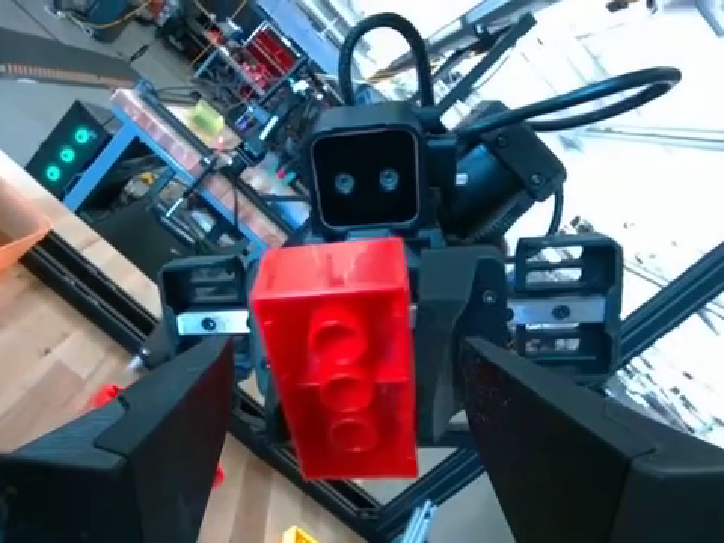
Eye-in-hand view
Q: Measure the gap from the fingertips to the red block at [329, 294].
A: The distance separating the red block at [329, 294] from the fingertips is 1.8 cm.
